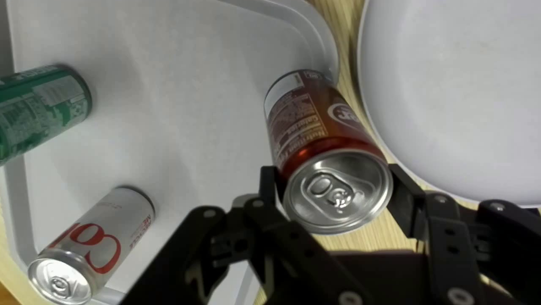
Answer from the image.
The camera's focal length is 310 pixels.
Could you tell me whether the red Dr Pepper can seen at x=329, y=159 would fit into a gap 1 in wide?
Nope

